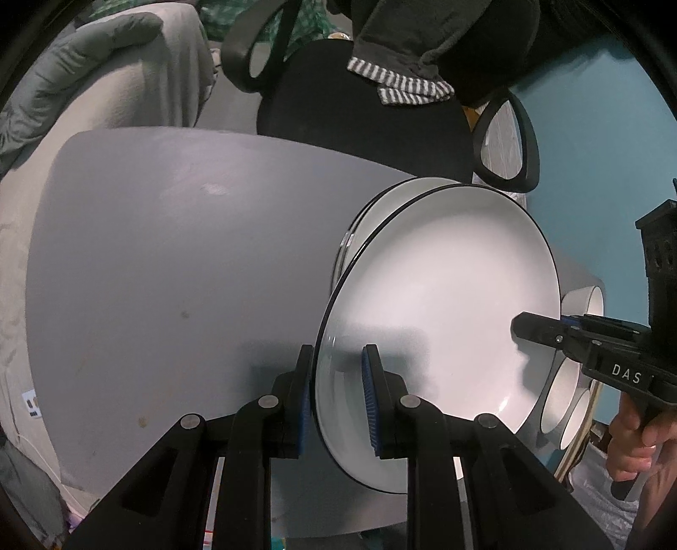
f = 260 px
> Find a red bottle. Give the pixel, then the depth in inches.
No red bottle in view, so I can't say.
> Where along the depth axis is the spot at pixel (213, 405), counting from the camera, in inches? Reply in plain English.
Looks like 6.7 inches.
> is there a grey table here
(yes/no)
Yes
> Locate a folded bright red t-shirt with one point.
I can't spot any folded bright red t-shirt.
